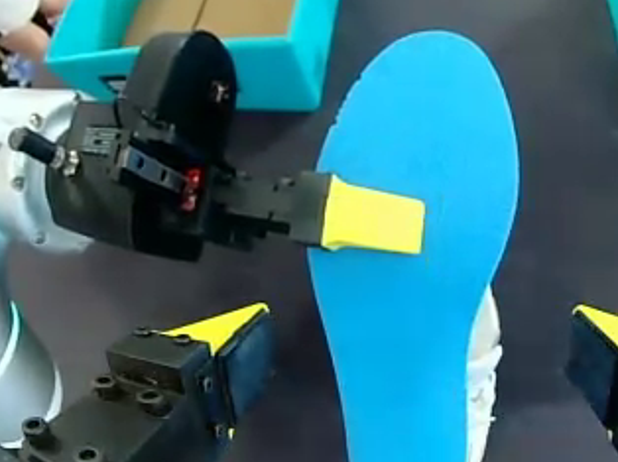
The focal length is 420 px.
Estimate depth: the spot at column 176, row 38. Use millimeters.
Around 171 mm

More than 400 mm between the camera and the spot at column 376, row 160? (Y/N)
N

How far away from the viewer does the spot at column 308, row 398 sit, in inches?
Around 17.3 in

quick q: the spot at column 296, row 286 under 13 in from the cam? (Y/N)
N

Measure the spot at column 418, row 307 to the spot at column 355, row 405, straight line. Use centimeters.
Around 5.8 cm

